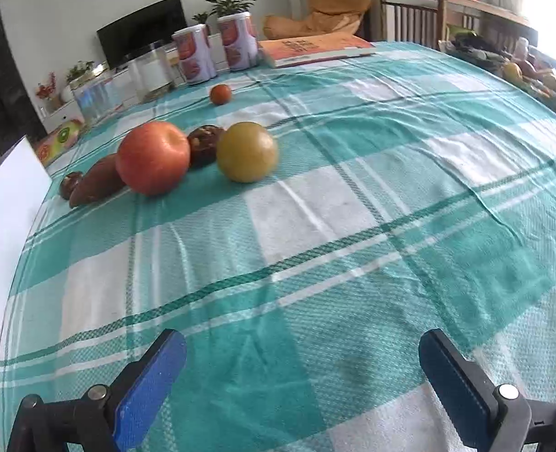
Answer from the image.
> Estimate the distance from the camera to point [218, 400]. Measure in centimetres.
Estimated at 11.6 cm.
> Estimate the distance from the camera to point [253, 285]. Measure in centimetres.
Estimated at 16.0 cm.
> Estimate the distance from the camera to point [512, 95]. Measure in centimetres.
Estimated at 30.6 cm.
> Estimate the distance from the camera to point [142, 211]. Measure in centimetres.
Estimated at 23.1 cm.
> Estimate the distance from the camera to point [104, 198]. Measure in centimetres.
Estimated at 26.5 cm.
> Estimate the distance from the camera to point [96, 142]. Measure in centimetres.
Estimated at 41.5 cm.
> In this picture, how far from the camera is point [434, 26] (centimetres)?
Depth: 135.9 cm.
> Not the pixel distance, the real one: how far is point [96, 142] from point [218, 400] (centimetres)?
It comes to 48.4 cm.
